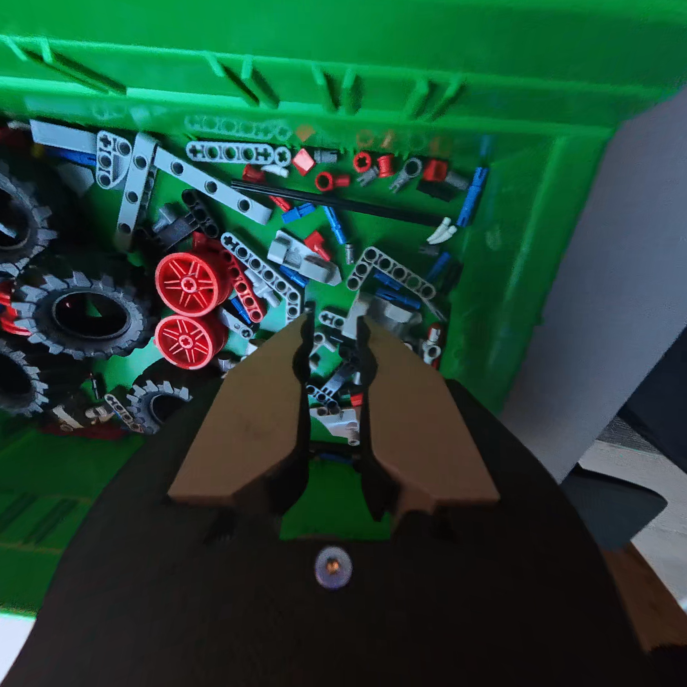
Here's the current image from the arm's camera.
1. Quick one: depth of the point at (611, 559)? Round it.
About 0.62 m.
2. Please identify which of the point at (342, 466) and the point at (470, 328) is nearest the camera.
The point at (470, 328).
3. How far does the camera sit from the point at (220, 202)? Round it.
About 0.15 m.
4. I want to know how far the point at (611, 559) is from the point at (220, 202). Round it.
About 0.88 m.
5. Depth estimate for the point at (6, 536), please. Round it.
About 0.16 m.
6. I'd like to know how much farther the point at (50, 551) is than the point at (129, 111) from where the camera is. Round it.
About 0.04 m.
